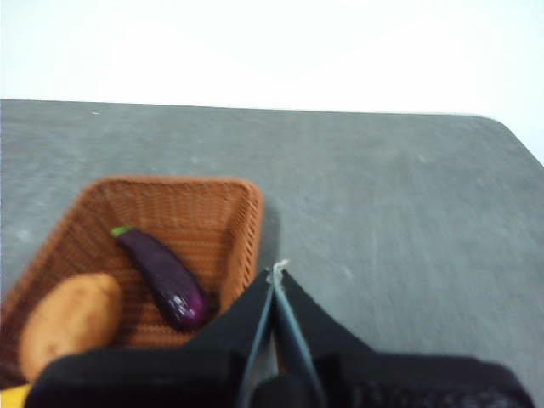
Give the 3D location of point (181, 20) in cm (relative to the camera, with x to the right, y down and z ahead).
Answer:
(-16.0, -30.0, 63.4)

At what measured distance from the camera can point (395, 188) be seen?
0.540 metres

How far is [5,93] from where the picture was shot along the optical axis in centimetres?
71.7

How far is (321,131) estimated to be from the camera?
669 mm

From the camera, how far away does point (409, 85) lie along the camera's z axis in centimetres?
69.9

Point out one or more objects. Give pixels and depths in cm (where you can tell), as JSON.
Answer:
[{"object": "potato", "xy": [73, 321], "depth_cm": 28.2}, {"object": "basket", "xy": [169, 182], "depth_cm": 42.9}, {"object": "purple eggplant", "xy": [161, 276], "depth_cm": 34.1}, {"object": "corn", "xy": [11, 396]}]

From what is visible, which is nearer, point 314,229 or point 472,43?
point 314,229

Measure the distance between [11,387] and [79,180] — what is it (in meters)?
0.309

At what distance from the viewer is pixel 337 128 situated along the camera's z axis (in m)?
0.677

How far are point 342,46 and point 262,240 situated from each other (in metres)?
0.394

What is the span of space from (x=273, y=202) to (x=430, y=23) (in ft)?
1.335

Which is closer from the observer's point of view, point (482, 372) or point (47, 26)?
point (482, 372)

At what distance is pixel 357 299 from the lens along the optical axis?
0.389 metres

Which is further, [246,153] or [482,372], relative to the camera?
[246,153]

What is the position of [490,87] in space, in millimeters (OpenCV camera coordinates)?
(382, -210, 697)

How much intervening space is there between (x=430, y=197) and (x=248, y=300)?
0.477 m

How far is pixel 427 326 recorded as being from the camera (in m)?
0.366

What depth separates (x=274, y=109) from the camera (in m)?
0.732
